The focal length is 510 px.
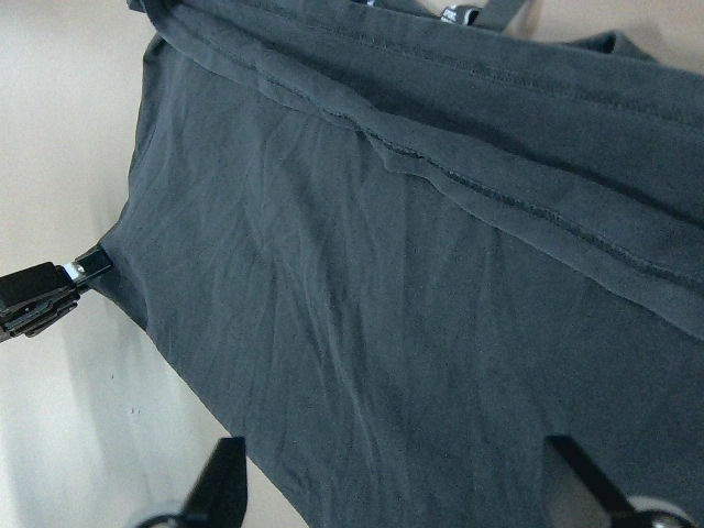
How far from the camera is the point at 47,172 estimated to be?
2.131 feet

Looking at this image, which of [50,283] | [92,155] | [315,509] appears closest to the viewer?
[315,509]

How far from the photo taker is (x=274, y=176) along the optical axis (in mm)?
378

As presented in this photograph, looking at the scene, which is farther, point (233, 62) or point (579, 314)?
point (233, 62)

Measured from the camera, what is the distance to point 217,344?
1.355ft

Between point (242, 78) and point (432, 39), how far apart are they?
0.536 feet

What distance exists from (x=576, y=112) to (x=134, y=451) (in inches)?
18.37

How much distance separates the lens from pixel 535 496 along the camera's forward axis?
262mm

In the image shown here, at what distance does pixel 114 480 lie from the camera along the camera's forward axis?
1.647 feet

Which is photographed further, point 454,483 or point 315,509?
point 315,509

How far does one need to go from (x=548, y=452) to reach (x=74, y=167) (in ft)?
2.032

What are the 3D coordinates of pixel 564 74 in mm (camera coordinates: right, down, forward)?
(108, -96, 260)

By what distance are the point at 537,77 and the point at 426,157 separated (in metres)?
0.071

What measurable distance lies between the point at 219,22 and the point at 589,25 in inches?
11.55

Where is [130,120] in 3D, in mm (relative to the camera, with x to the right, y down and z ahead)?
(-226, -144, 516)

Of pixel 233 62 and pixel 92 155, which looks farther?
pixel 92 155

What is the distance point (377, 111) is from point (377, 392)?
176 millimetres

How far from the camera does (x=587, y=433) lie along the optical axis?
0.252 meters

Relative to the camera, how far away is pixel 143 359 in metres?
0.478

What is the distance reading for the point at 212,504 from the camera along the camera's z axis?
115mm

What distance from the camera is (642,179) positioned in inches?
9.52

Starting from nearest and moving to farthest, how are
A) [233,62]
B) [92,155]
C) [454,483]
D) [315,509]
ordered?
[454,483] → [315,509] → [233,62] → [92,155]

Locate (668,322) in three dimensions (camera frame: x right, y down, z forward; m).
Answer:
(0.145, 0.028, 0.234)
